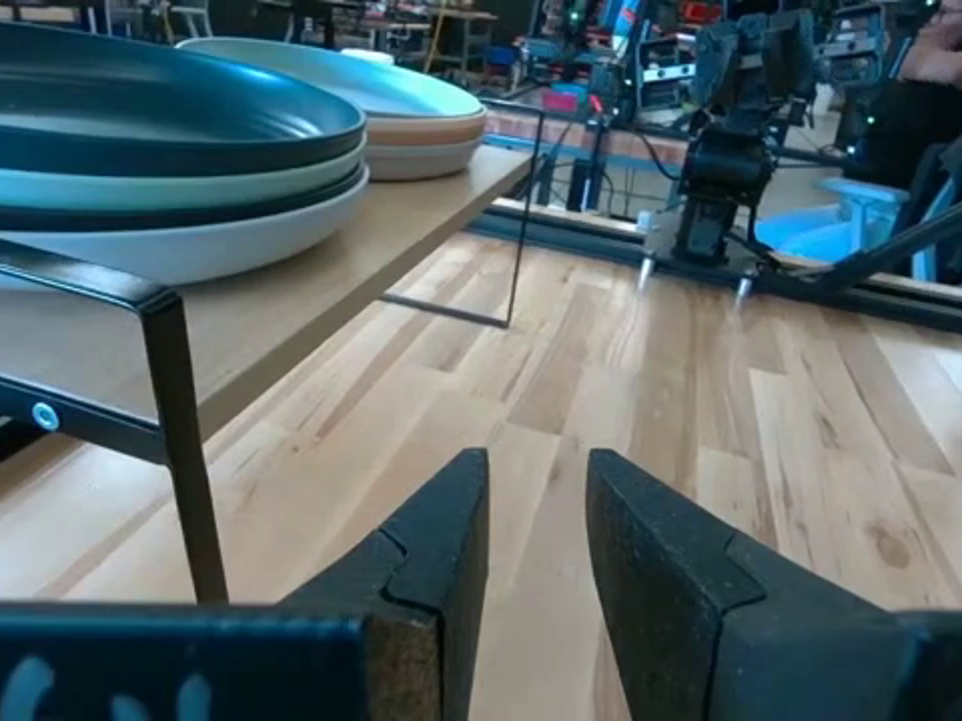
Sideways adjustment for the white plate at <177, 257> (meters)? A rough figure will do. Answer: About 0.10 m left.
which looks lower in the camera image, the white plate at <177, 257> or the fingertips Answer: In the camera image, the fingertips appear lower than the white plate at <177, 257>.
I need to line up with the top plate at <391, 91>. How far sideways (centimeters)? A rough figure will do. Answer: I'd say 8 cm left.
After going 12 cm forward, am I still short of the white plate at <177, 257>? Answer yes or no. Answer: no
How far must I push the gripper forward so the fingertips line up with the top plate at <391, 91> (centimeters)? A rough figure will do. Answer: 41 cm along the approach axis.
